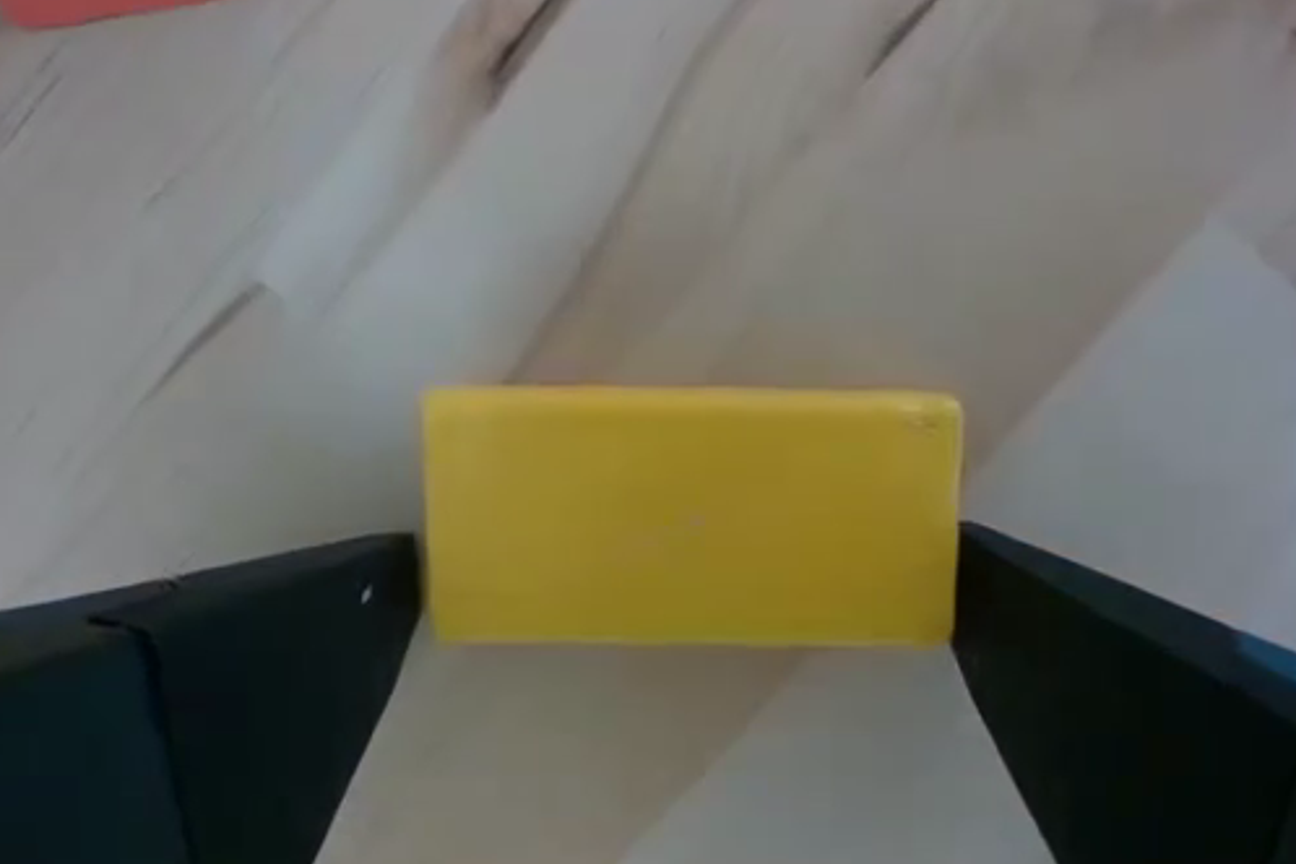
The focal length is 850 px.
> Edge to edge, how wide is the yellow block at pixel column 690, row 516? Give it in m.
0.026 metres
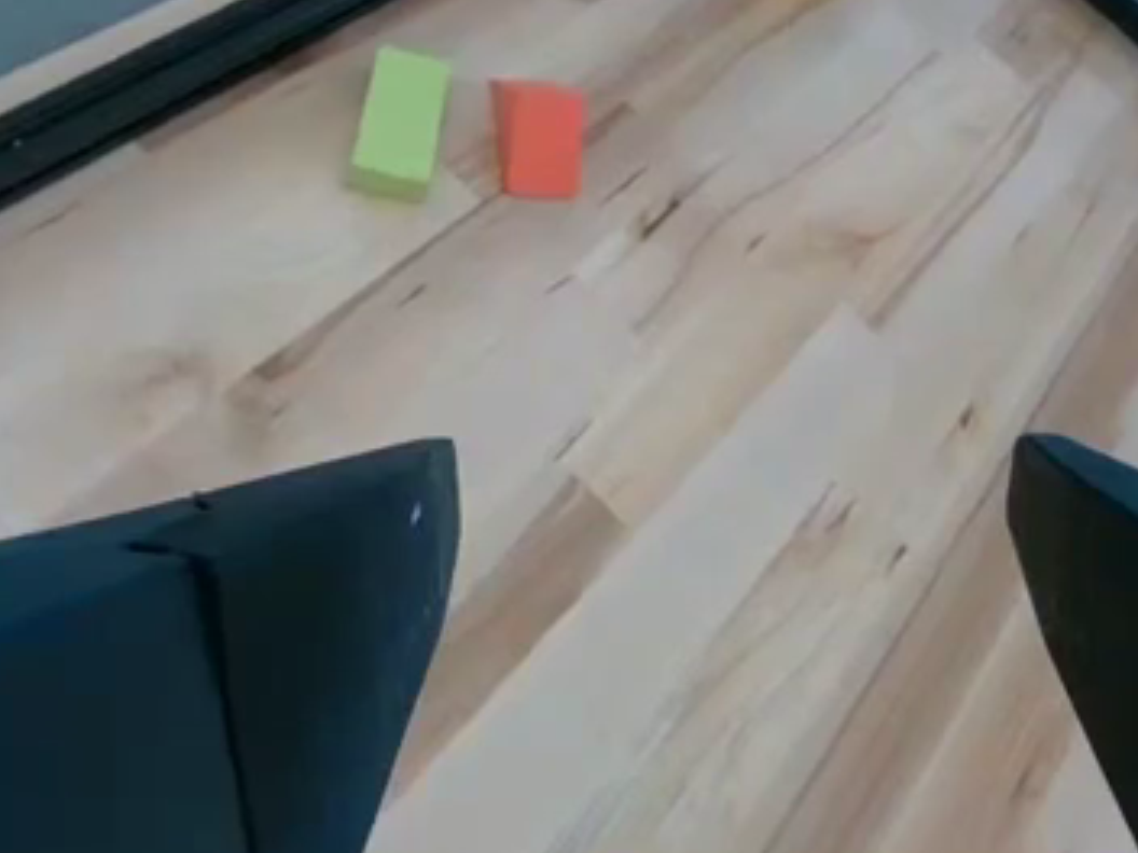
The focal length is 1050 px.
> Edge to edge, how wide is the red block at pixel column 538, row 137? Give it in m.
0.037 metres
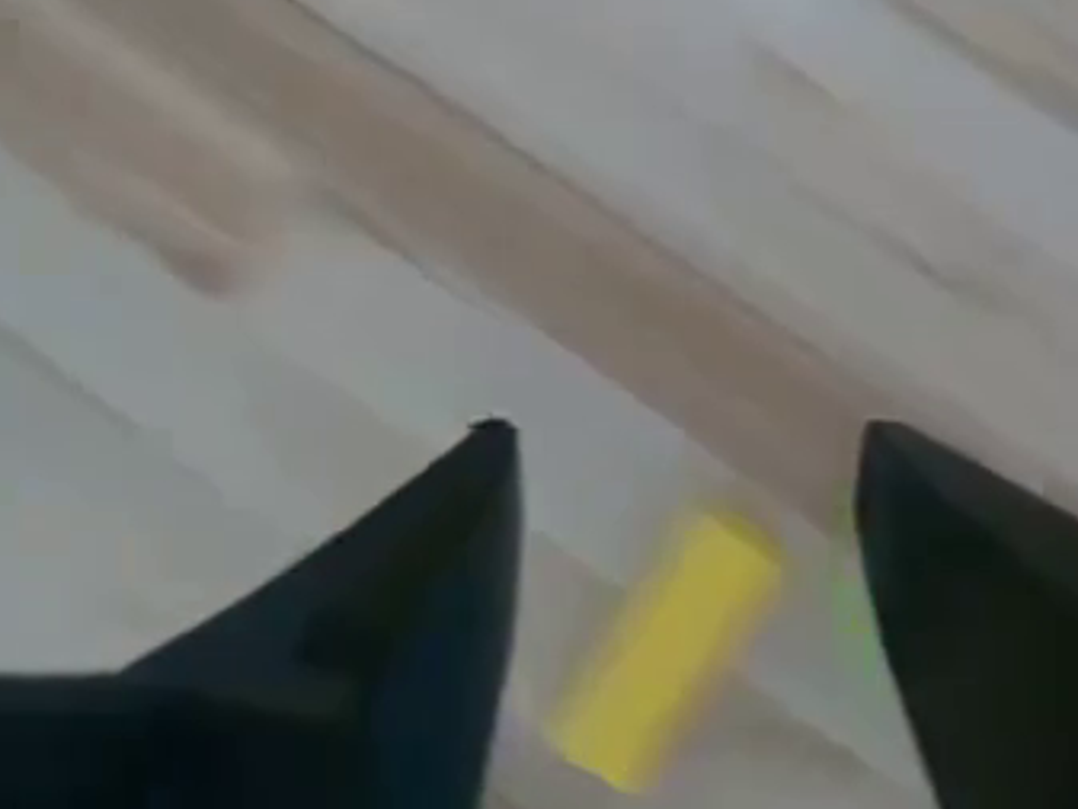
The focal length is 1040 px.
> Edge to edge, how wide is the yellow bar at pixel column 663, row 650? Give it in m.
0.031 metres
